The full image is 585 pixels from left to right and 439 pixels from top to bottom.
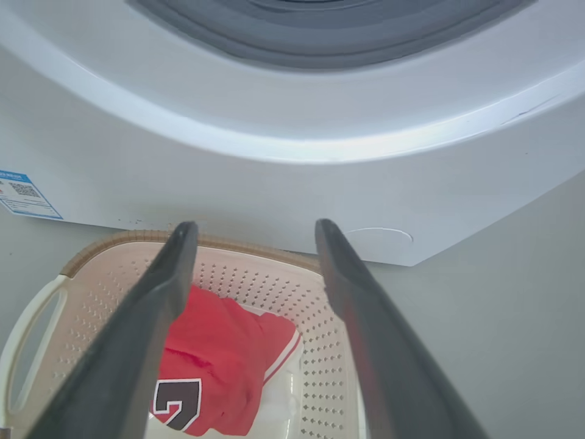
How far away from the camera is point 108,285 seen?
1.041 feet

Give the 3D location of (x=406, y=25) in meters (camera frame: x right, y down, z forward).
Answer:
(0.072, -0.122, 0.191)

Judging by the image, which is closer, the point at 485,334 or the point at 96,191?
the point at 96,191

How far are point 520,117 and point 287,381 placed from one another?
37.1cm

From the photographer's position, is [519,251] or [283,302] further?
[519,251]

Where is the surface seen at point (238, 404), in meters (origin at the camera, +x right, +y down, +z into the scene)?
(-0.051, 0.175, 0.283)

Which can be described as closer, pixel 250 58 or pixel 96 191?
pixel 250 58

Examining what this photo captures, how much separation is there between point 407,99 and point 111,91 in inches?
9.25

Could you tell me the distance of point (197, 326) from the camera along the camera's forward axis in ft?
1.067

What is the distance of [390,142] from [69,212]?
40.0cm

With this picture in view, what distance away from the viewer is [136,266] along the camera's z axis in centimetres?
32.2

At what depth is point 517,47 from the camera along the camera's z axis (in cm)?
20.5

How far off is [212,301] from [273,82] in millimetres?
258

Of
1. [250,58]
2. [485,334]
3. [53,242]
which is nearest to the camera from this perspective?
[250,58]

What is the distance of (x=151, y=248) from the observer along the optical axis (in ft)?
1.004

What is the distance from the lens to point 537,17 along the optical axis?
188 millimetres

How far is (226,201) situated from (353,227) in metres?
0.162

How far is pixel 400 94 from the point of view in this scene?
23.9 centimetres

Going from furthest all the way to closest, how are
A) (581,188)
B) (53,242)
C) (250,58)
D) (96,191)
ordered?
(581,188) → (53,242) → (96,191) → (250,58)

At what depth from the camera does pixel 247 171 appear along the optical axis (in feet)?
0.952

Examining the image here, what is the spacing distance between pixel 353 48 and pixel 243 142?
0.386 feet

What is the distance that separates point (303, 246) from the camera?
0.443 m

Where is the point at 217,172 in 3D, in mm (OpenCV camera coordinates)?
(-74, -46, 293)
